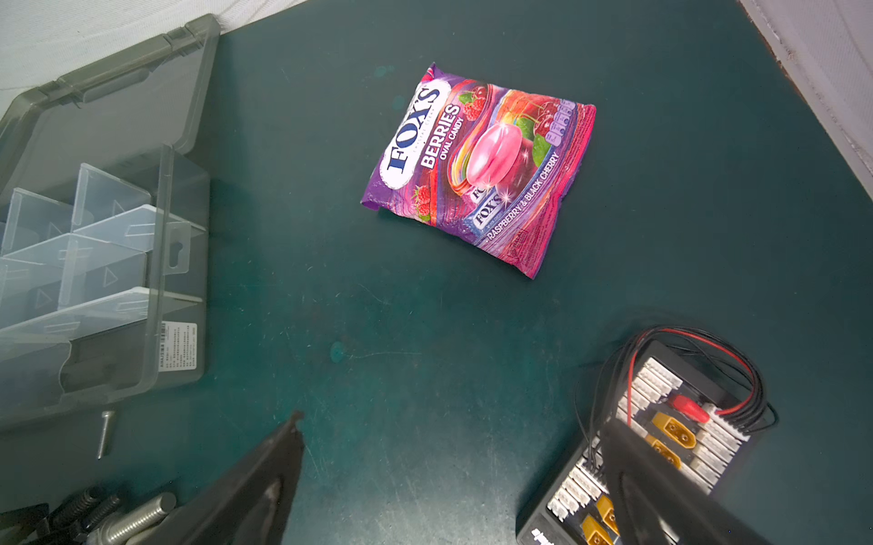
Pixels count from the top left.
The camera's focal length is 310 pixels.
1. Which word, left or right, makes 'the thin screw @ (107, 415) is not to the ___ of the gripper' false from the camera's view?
Left.
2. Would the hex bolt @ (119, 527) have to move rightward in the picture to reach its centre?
Yes.
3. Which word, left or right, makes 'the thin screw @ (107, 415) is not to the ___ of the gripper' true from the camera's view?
Right.
